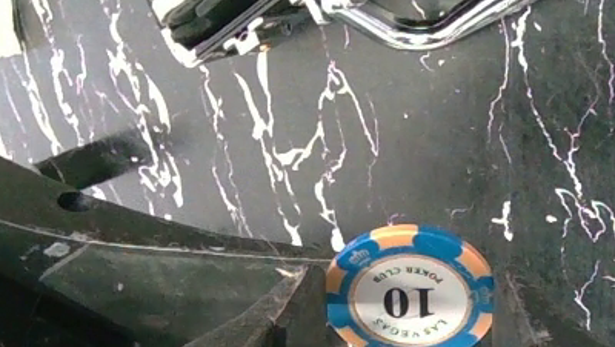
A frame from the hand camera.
the depth at the point at <20, 109>? Reply in plain English.
=> From the lens, the point at <20, 109> is about 560 millimetres away.
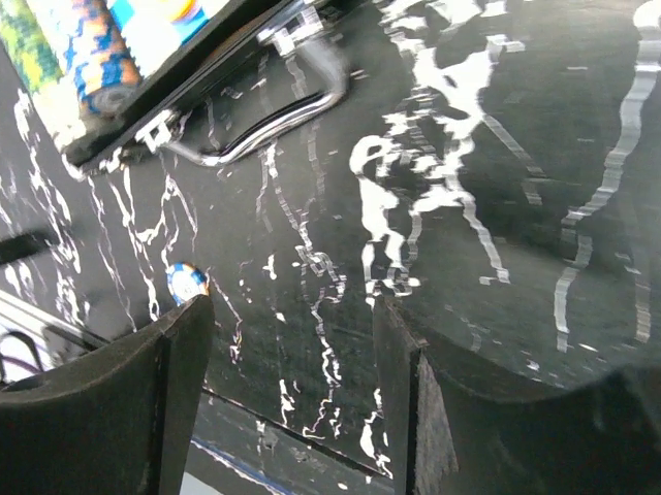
the depth at the point at <205, 46>? Reply in plain English.
=> From the lens, the point at <205, 46> is about 191 millimetres away.
